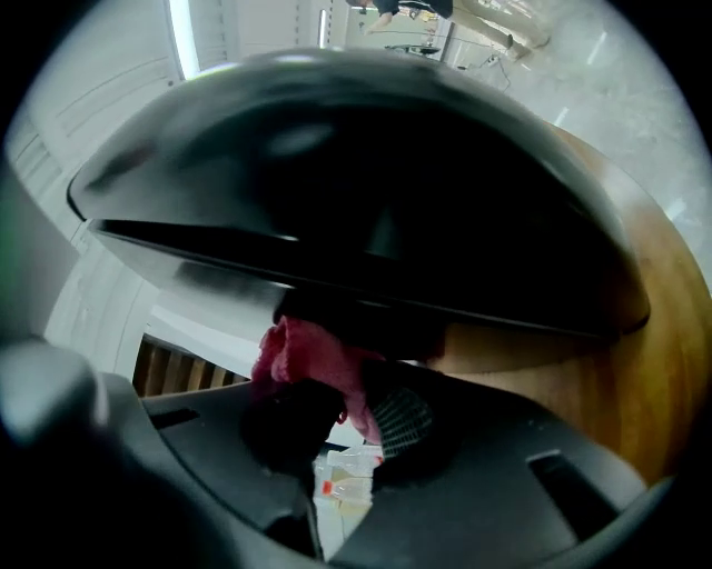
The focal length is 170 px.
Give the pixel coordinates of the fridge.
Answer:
(367, 200)

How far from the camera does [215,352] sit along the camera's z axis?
900 mm

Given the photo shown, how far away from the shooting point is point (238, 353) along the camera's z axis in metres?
0.93

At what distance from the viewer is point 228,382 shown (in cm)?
159.6

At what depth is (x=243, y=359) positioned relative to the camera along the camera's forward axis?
91.9 centimetres

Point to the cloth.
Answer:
(297, 355)

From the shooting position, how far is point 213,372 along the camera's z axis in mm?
1496
